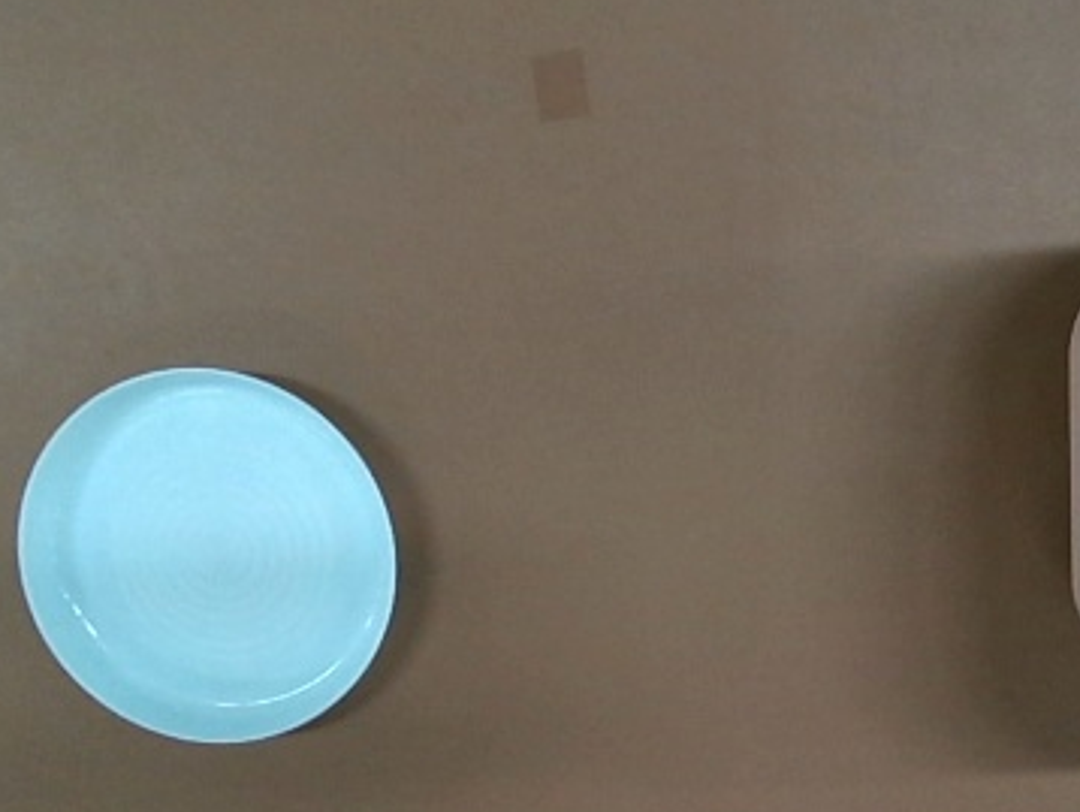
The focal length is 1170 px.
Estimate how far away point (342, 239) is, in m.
0.556
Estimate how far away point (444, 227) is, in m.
0.553
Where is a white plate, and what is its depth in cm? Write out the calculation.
Location: (209, 565)
Endpoints: (19, 555), (393, 555)
Apparent size = 393 - 19 = 374 px
Real size: about 18.6 cm
Depth = focal length * real size / apparent size = 1170 * 18.6 / 374 = 58.2 cm
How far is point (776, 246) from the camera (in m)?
0.550
